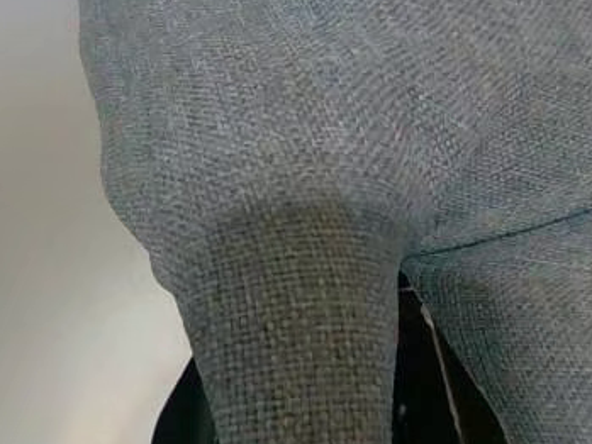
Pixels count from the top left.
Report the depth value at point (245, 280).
The range from the camera to point (245, 280) is 7.1 cm.
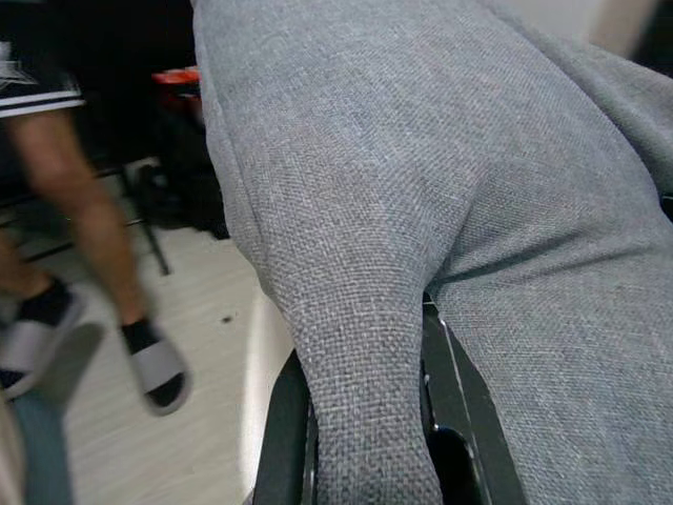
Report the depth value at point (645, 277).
The range from the camera to point (645, 277) is 12.4 cm.
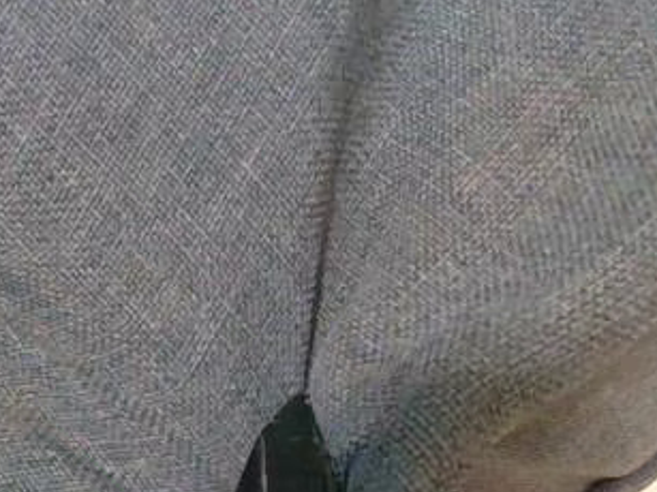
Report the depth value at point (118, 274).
The range from the camera to point (118, 274) is 11.0 cm.
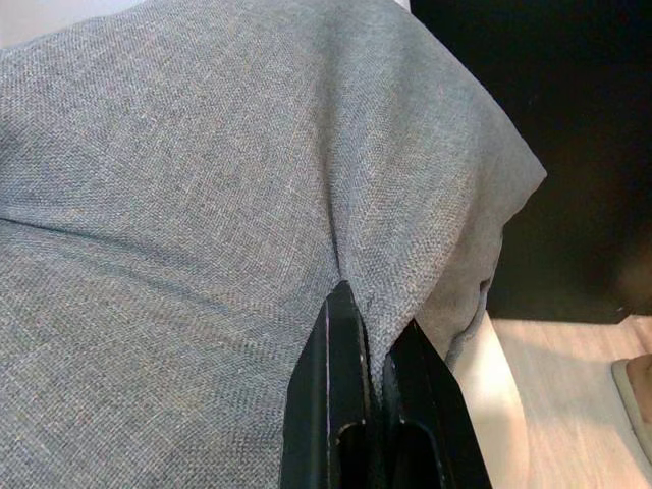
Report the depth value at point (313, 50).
The range from the camera to point (313, 50) is 14.1 cm.
